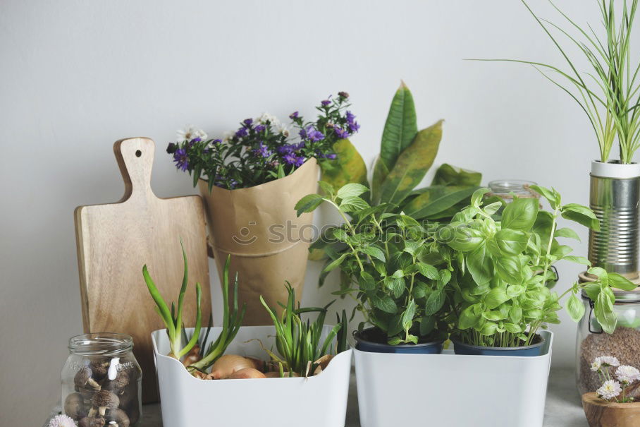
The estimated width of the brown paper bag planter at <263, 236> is 0.5 feet.
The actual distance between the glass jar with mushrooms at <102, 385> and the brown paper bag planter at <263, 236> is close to 1.0 feet.
